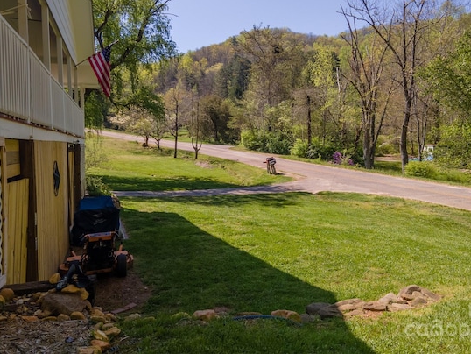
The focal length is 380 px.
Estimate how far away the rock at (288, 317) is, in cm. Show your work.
Edge pixels: (271, 312), (302, 320)
Physical size ≈ 39.5 cm
Apparent size = √((302 - 271)² + (320 - 312)²) = 32 px
Distance from the camera = focal length · physical size / apparent size = 380 · 39.5 / 32 = 469.1 cm
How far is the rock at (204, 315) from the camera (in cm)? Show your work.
Edge pixels: (192, 315), (217, 315)
Physical size ≈ 28.5 cm
Apparent size = 217 - 192 = 25 px
Distance from the camera = focal length · physical size / apparent size = 380 · 28.5 / 25 = 433.2 cm
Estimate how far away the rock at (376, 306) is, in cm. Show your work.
Edge pixels: (363, 306), (387, 306)
Physical size ≈ 33.5 cm
Apparent size = 387 - 363 = 24 px
Distance from the camera = focal length · physical size / apparent size = 380 · 33.5 / 24 = 530.4 cm
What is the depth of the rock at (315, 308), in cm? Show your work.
Edge pixels: (305, 308), (328, 307)
Physical size ≈ 32.3 cm
Apparent size = √((328 - 305)² + (308 - 307)²) = 23 px
Distance from the camera = focal length · physical size / apparent size = 380 · 32.3 / 23 = 533.7 cm
